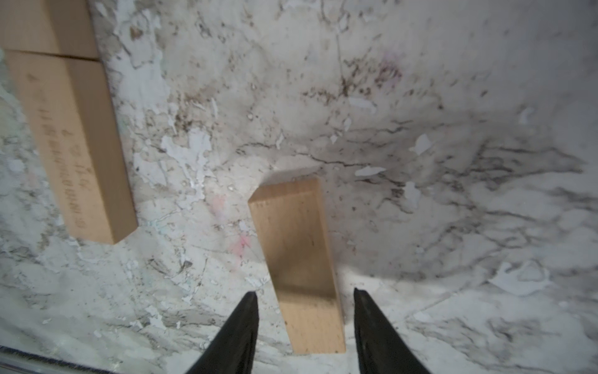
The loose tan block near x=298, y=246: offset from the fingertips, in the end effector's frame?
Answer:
left by 0.2 centimetres, up by 2.6 centimetres, forward by 0.7 centimetres
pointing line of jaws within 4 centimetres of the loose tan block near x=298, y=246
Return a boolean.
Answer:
true
